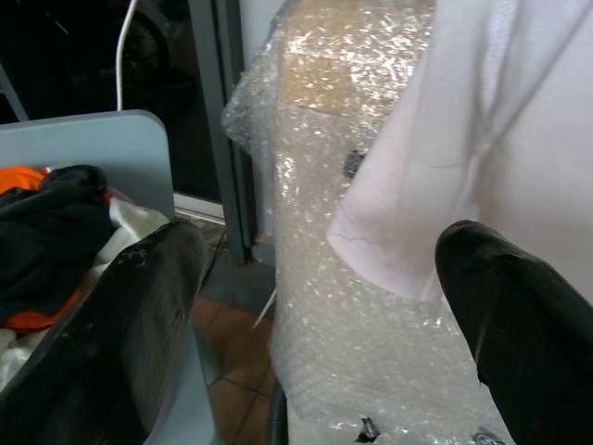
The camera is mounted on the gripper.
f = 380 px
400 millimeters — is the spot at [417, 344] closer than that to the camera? Yep.
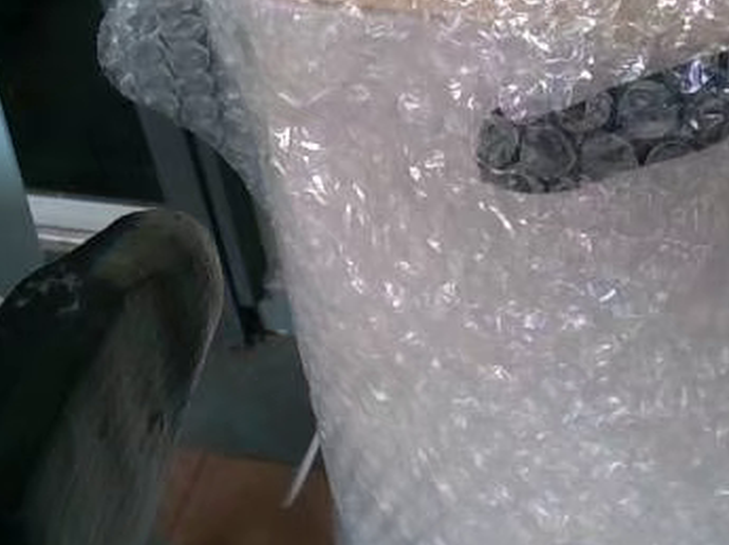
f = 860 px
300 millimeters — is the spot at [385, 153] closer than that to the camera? Yep.
